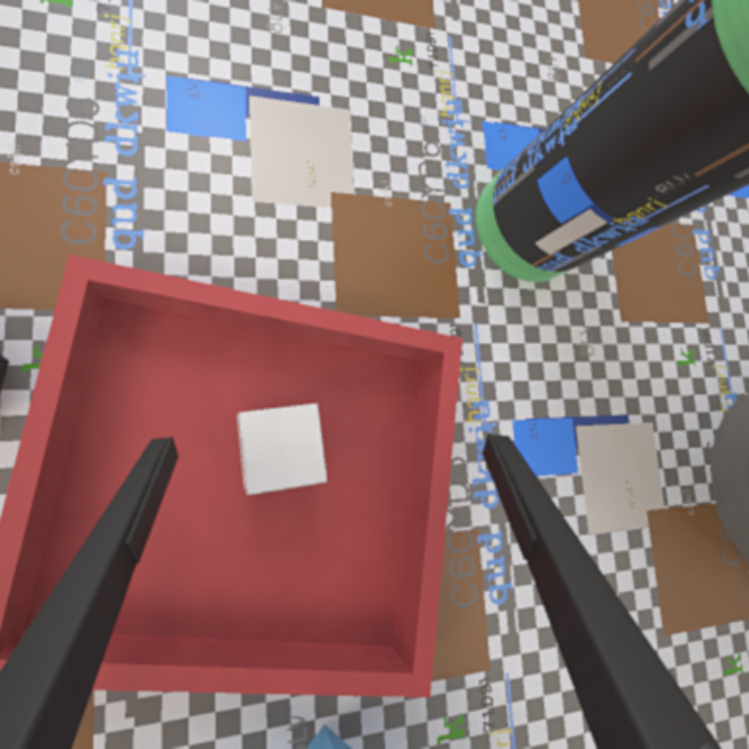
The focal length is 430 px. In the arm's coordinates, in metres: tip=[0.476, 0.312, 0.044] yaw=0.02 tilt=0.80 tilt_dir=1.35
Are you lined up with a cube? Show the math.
Cube: pixel (281, 448)
Spot straight below the gripper: (316, 443)
Error right in the picture ≈ -0.013 m
Error up in the picture ≈ -0.002 m
Picture right, in the arm's axes = (cos(yaw), sin(yaw)) = (cos(0.02), sin(0.02)) = (1.000, 0.020)
Picture up, in the arm's axes = (-sin(yaw), cos(yaw)) = (-0.020, 1.000)
Move = error right * picture right + error up * picture up = -0.013 * (1.000, 0.020) + (-0.002) * (-0.020, 1.000) = (-0.013, -0.002) m
Goal = tip + move = (0.476, 0.312) + (-0.013, -0.002) = (0.463, 0.310) m
Distance to move = sqrt((-0.013)^2 + (-0.002)^2) = 0.013 m
Lined up (within 0.02 m)? 0.013 < 0.02, so yes
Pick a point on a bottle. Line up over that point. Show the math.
Bottle: pixel (663, 133)
Spot straight below the gripper: (316, 443)
Error right in the picture ≈ 0.099 m
Error up in the picture ≈ 0.096 m
Picture right, in the arm's axes = (cos(yaw), sin(yaw)) = (cos(0.02), sin(0.02)) = (1.000, 0.020)
Picture up, in the arm's axes = (-sin(yaw), cos(yaw)) = (-0.020, 1.000)
Move = error right * picture right + error up * picture up = 0.099 * (1.000, 0.020) + 0.096 * (-0.020, 1.000) = (0.097, 0.098) m
Goal = tip + move = (0.476, 0.312) + (0.097, 0.098) = (0.573, 0.410) m
Distance to move = sqrt(0.097^2 + 0.098^2) = 0.138 m
Lined up before the move (within 0.02 m)? 0.138 >= 0.02, so no
